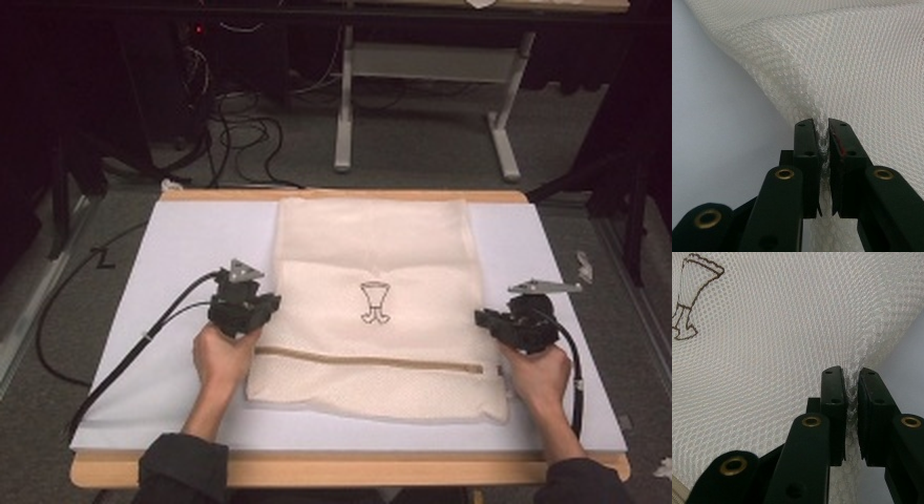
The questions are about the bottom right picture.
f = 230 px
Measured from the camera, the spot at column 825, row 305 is fifteen centimetres away.
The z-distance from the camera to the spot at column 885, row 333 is eleven centimetres.
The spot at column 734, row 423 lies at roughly thirteen centimetres from the camera.
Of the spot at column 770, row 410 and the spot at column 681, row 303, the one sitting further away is the spot at column 681, row 303.
